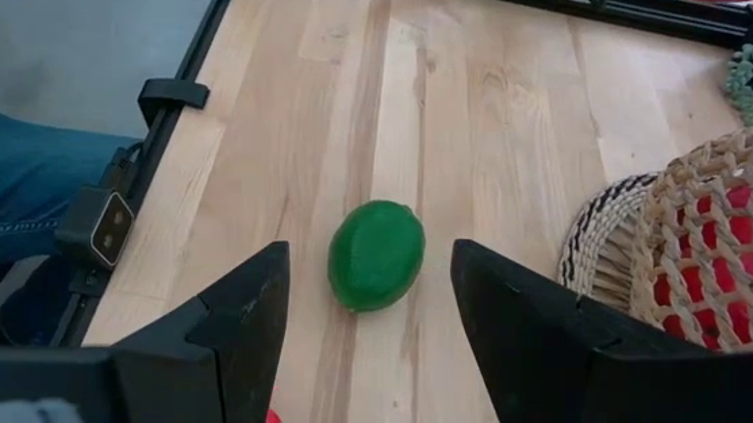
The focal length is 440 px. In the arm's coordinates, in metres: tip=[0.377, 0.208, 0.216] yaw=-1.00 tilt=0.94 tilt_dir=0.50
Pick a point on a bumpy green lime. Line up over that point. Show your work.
Bumpy green lime: at (376, 254)
Spot straight below the gripper: (311, 390)
Error right in the picture ≈ 0.040 m
Error up in the picture ≈ 0.079 m
Picture right, in the arm's axes = (cos(yaw), sin(yaw)) = (cos(-1.00), sin(-1.00)) = (0.540, -0.841)
Picture up, in the arm's axes = (-sin(yaw), cos(yaw)) = (0.841, 0.540)
Move = error right * picture right + error up * picture up = 0.040 * (0.540, -0.841) + 0.079 * (0.841, 0.540) = (0.088, 0.009) m
New position = tip + move = (0.377, 0.208) + (0.088, 0.009) = (0.465, 0.217) m
Distance to move = sqrt(0.088^2 + 0.009^2) = 0.088 m
Lined up before the move (within 0.02 m)? 0.088 >= 0.02, so no
